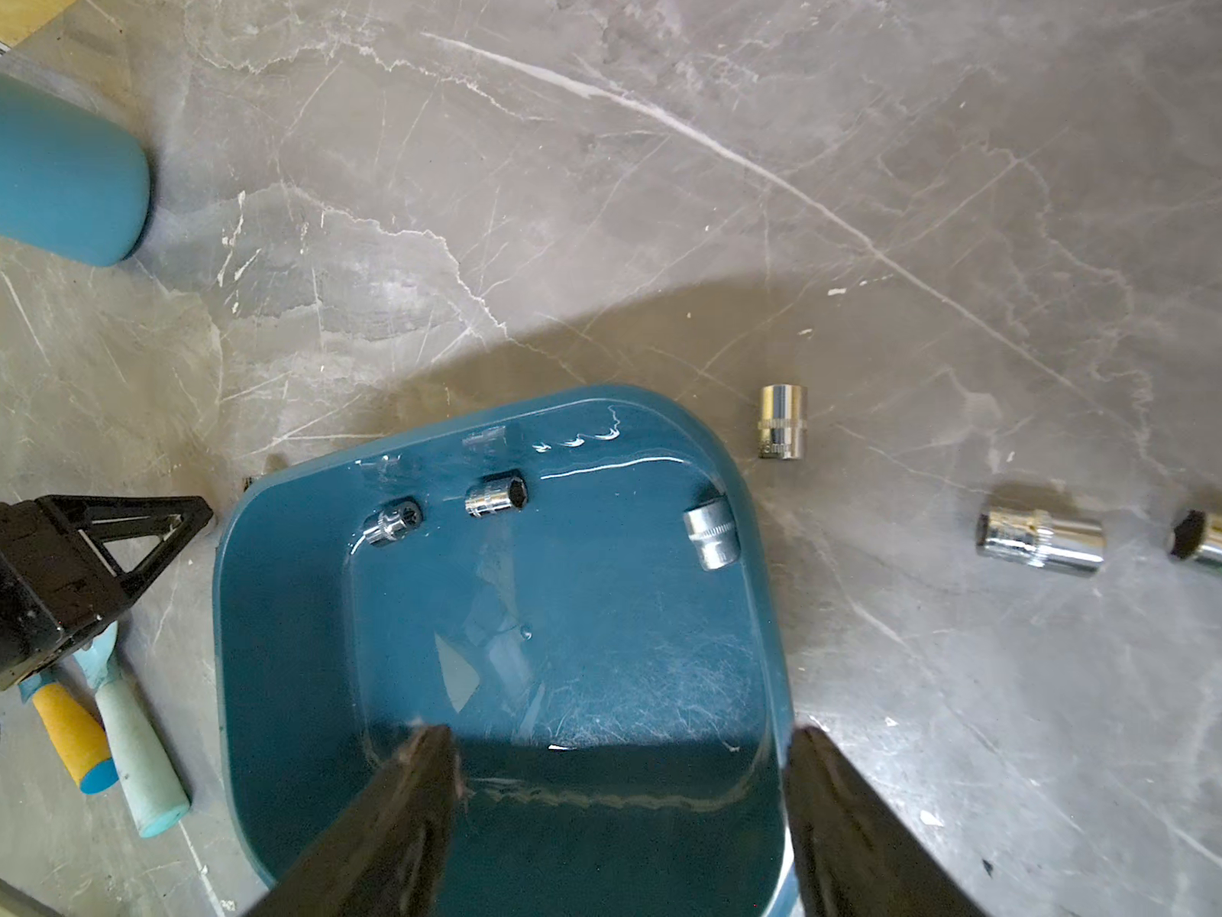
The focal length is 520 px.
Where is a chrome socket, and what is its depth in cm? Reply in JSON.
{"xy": [1039, 539], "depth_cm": 15.7}
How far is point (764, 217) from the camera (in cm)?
21.1
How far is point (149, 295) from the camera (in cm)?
38.5
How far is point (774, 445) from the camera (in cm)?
19.1
